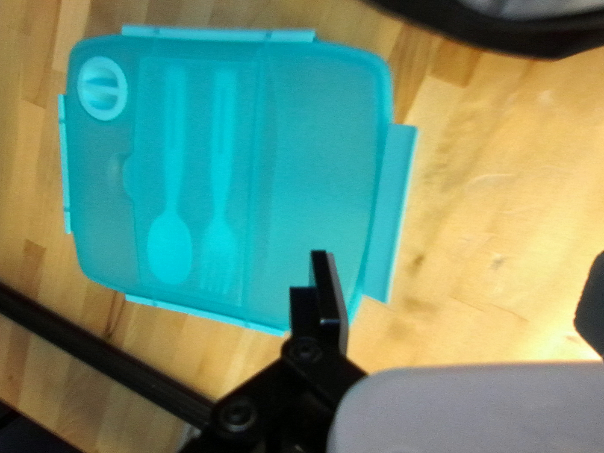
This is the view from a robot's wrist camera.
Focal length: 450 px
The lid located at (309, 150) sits 261mm from the camera.
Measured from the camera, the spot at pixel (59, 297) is 452mm away.
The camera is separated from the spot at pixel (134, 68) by 275mm.
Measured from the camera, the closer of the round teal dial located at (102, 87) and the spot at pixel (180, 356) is the round teal dial located at (102, 87).
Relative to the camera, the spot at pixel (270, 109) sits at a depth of 260mm.
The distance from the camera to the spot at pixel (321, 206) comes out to 268mm.
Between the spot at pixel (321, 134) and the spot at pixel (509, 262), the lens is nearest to the spot at pixel (321, 134).
